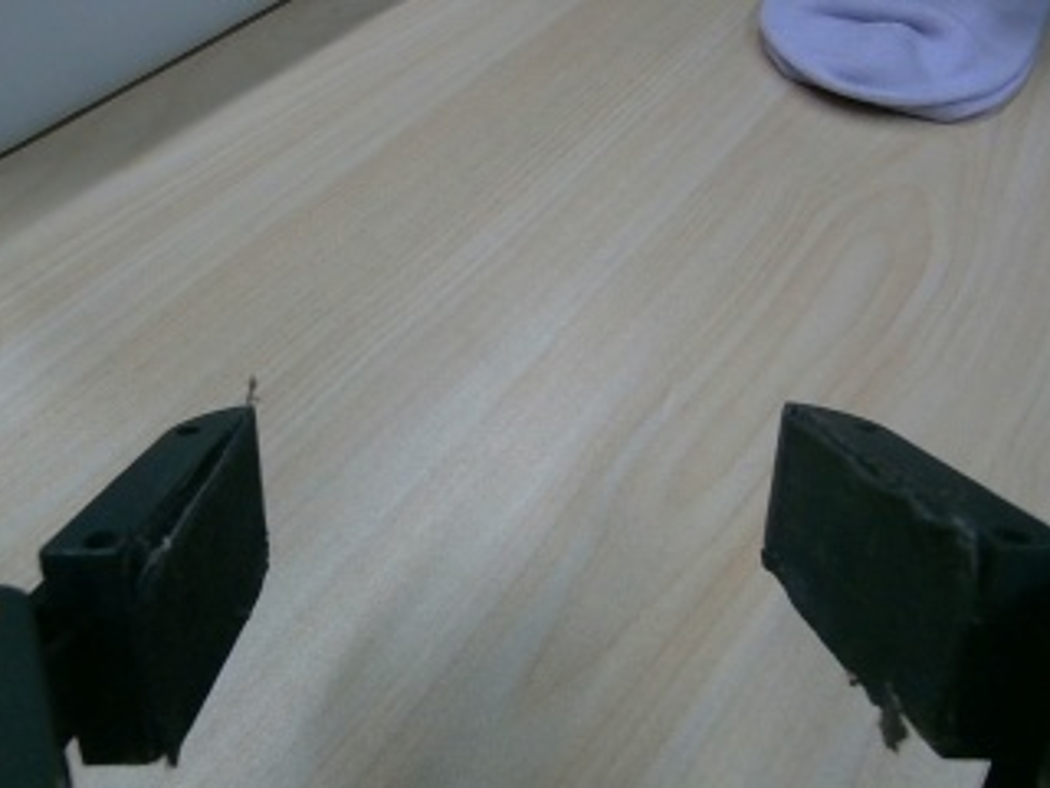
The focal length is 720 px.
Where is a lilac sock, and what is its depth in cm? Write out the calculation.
Position in the image: (930, 57)
Edge pixels: (772, 60), (1031, 60)
Size in pixels = 1031 - 772 = 259 px
True size ~ 8.3 cm
Depth = focal length * true size / size in pixels = 720 * 8.3 / 259 = 23.1 cm
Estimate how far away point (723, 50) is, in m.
0.24
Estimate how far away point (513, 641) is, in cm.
13.3
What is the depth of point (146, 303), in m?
0.18
